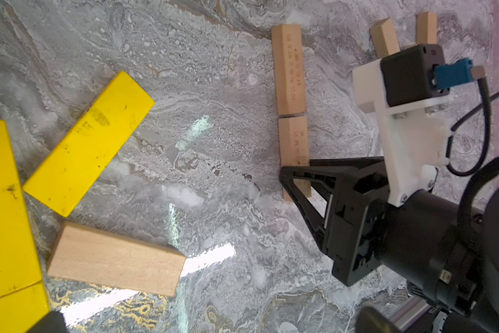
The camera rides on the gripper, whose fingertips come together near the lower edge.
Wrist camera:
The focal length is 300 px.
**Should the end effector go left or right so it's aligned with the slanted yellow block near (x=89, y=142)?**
The slanted yellow block near (x=89, y=142) is positioned to the gripper's left.

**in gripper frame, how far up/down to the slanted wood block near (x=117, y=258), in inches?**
In the gripper frame, the vertical correction needed to align with the slanted wood block near (x=117, y=258) is 2.3 in down.

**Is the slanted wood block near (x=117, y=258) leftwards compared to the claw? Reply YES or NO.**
YES

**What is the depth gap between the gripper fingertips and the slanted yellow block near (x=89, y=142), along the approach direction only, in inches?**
The gripper's remaining advance to be level with the slanted yellow block near (x=89, y=142) is 4.2 in.

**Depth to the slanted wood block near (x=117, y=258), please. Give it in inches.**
Along the camera's viewing axis, the slanted wood block near (x=117, y=258) is 7.8 in out.

